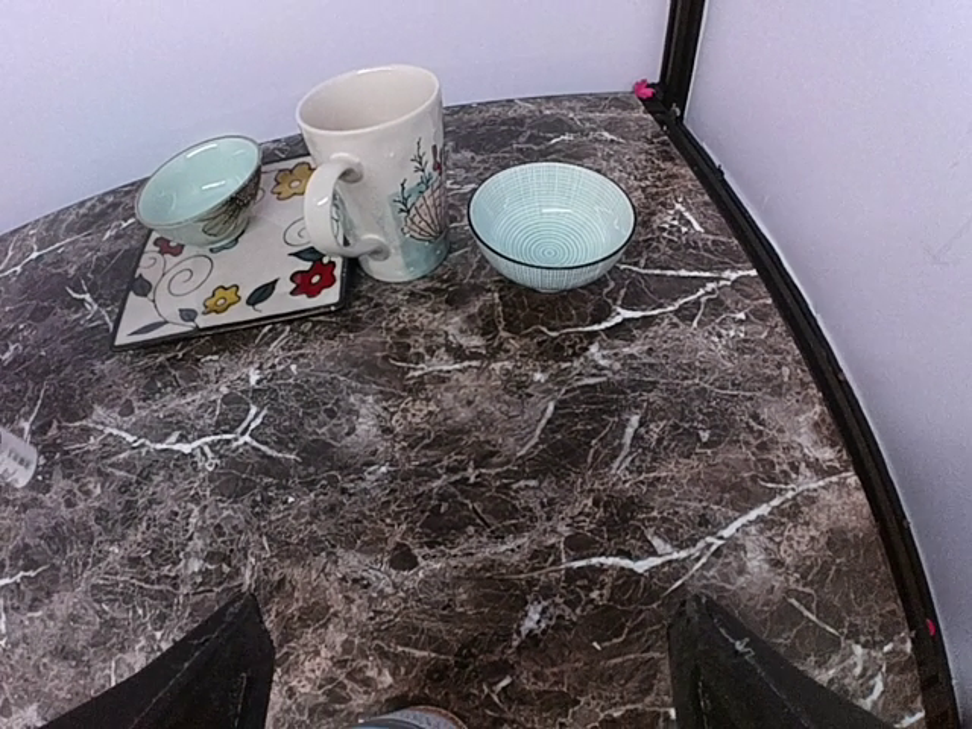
<question>how much to move the arm left or right and up or down so it lines up with the mug at 372,170
(in centimetres)</question>
<answer>6.0 cm to the left and 6.6 cm up.</answer>
<question>the white bottle less than 20 cm from the end effector fingertips
Return a boolean.</question>
<answer>False</answer>
<question>How far forward of the tool tip is the mug at 372,170, along the tool axis in centimetres?</question>
<answer>24.8 cm in the pointing direction.</answer>
